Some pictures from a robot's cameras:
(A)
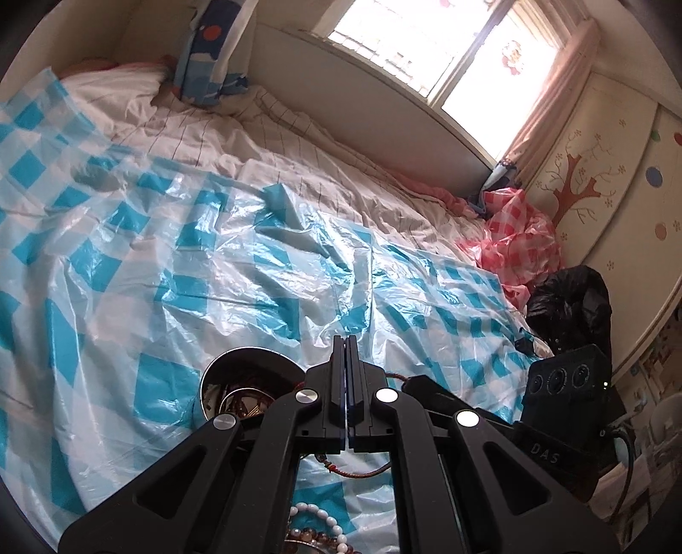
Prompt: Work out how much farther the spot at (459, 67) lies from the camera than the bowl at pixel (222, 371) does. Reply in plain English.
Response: From the viewpoint, the spot at (459, 67) is farther than the bowl at pixel (222, 371) by approximately 29.2 in.

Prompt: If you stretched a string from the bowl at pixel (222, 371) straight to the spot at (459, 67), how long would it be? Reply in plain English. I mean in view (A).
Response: Taking depth into account, the bowl at pixel (222, 371) and the spot at (459, 67) are 60.9 in apart.

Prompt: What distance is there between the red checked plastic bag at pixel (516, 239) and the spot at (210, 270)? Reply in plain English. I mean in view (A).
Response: The straight-line distance between the red checked plastic bag at pixel (516, 239) and the spot at (210, 270) is 46.3 in.

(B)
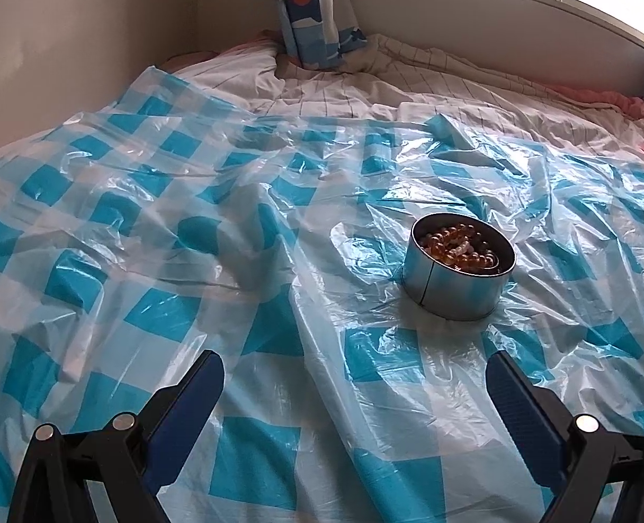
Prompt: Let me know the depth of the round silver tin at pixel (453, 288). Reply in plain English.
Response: The distance between the camera and the round silver tin at pixel (453, 288) comes out to 9.6 in.

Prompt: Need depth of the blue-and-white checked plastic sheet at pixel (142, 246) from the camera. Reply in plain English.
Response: From where the picture was taken, the blue-and-white checked plastic sheet at pixel (142, 246) is about 12.4 in away.

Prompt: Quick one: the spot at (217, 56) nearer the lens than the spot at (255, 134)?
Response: no

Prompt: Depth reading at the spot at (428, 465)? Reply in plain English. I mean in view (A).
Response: From the look of it, the spot at (428, 465) is 1.9 in from the camera.

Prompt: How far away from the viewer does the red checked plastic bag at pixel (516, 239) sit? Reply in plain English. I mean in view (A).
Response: The estimated depth of the red checked plastic bag at pixel (516, 239) from the camera is 38.2 in.

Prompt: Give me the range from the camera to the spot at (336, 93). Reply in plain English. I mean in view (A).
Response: From the lens, the spot at (336, 93) is about 33.1 in away.

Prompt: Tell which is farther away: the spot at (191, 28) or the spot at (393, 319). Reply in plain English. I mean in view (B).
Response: Between the spot at (191, 28) and the spot at (393, 319), the one lying at greater depth is the spot at (191, 28).

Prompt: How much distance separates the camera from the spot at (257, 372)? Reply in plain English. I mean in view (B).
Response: The depth of the spot at (257, 372) is 8.5 in.

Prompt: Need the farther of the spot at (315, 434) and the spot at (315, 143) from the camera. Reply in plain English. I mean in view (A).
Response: Measured from the camera, the farther of the spot at (315, 434) and the spot at (315, 143) is the spot at (315, 143).

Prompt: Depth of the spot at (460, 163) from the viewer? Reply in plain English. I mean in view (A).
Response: The depth of the spot at (460, 163) is 46.3 in.

